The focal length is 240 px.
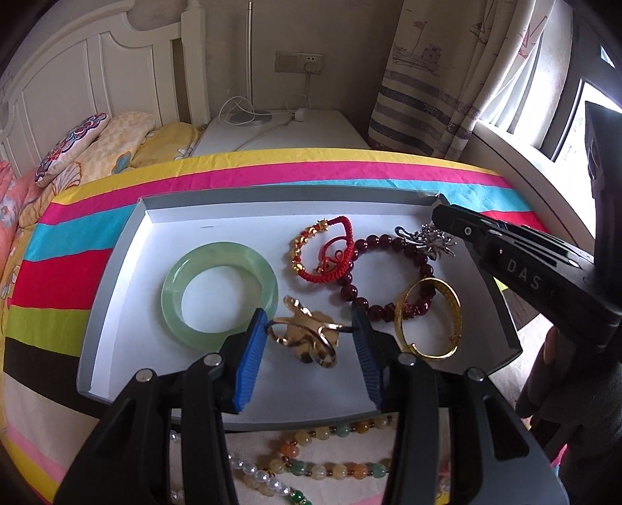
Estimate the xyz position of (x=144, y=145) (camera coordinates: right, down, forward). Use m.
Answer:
(-0.559, -0.374, 0.606)

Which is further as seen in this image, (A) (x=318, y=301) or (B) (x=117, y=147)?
(B) (x=117, y=147)

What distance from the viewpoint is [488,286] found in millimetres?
151

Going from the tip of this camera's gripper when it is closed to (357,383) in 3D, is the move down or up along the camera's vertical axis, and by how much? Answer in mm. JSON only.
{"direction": "down", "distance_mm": 41}

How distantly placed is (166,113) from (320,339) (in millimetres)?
1003

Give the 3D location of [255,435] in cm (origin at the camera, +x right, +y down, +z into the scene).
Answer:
(-3.0, 10.0, 10.4)

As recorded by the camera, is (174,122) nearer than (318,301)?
No

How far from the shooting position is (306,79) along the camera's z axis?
73.3 cm

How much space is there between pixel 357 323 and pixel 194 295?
0.113 meters

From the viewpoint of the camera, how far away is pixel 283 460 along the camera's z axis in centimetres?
9.3

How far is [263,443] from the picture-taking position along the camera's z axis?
10.1cm

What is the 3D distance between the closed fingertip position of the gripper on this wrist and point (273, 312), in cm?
2.3

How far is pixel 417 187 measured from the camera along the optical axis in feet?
0.879

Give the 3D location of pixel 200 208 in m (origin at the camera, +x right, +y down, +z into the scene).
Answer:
(-0.096, -0.041, 0.191)

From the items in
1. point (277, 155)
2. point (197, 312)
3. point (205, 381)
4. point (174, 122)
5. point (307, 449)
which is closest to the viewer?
point (205, 381)

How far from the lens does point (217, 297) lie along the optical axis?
0.154 m

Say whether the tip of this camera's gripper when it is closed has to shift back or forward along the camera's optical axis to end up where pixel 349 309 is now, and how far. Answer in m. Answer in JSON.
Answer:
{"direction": "forward", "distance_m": 0.027}

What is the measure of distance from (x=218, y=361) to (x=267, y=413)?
63 mm

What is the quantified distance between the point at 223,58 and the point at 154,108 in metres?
0.327

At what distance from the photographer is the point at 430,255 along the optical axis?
0.185 metres

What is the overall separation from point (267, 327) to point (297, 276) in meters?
0.059

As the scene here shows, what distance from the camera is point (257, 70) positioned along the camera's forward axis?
67.5 cm

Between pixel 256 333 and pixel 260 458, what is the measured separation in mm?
79

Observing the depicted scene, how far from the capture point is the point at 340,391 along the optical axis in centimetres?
12.3

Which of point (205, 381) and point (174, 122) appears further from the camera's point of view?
point (174, 122)

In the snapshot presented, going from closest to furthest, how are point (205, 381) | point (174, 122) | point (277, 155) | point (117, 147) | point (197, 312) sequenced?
point (205, 381), point (197, 312), point (277, 155), point (117, 147), point (174, 122)

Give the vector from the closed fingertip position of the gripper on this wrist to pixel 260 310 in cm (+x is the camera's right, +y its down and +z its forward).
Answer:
(-2.4, -0.8, -1.5)
